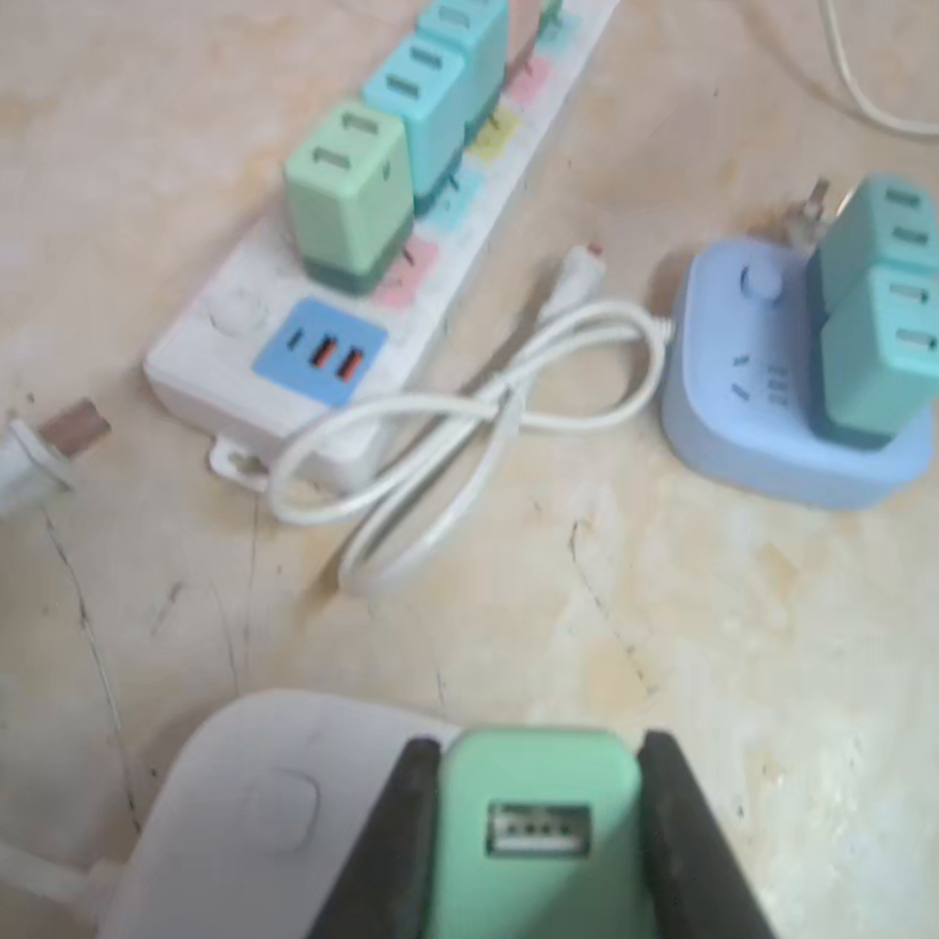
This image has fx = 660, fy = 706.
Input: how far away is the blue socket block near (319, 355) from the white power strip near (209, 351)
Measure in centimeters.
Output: 3.5 cm
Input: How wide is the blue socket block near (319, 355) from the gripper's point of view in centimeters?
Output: 3.3 cm
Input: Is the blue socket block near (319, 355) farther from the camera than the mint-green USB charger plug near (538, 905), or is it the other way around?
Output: the blue socket block
